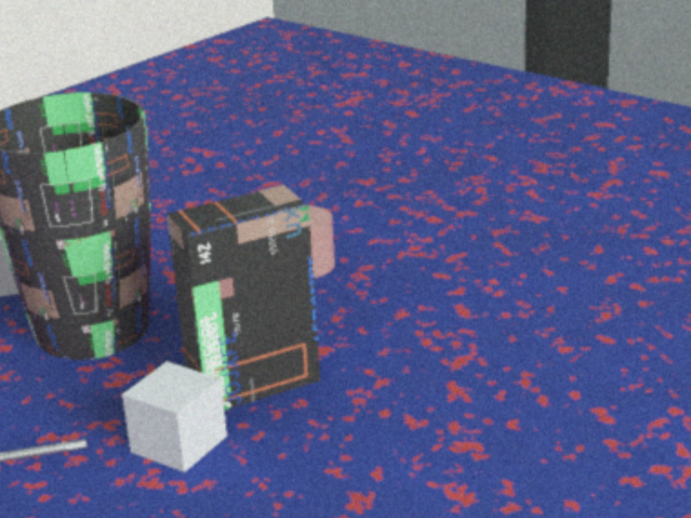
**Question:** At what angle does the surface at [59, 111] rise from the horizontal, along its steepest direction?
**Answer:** 88 degrees.

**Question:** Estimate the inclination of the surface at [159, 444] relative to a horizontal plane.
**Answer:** 90 degrees.

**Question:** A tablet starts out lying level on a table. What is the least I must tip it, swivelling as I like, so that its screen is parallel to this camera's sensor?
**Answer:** 63 degrees.

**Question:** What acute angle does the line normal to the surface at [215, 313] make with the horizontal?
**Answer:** 0 degrees.

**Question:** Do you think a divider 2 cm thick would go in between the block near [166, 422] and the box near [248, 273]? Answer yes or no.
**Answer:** No.

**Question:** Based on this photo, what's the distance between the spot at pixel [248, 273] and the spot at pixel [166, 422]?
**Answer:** 9 cm.

